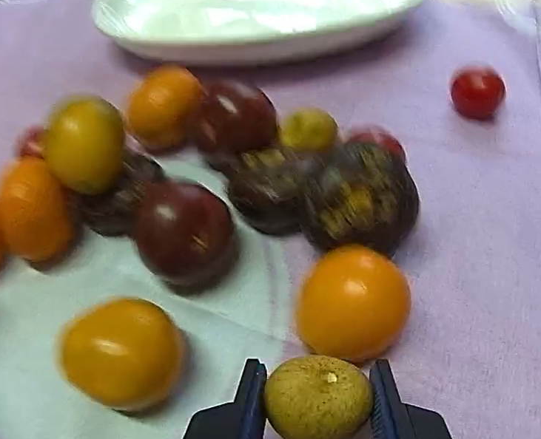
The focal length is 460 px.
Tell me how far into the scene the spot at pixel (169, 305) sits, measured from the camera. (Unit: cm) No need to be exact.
17 centimeters
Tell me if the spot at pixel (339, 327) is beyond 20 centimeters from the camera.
Nope
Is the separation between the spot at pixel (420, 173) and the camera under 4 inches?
Nope
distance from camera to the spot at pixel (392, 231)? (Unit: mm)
152 millimeters
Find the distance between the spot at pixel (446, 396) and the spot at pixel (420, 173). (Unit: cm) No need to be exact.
11 centimeters
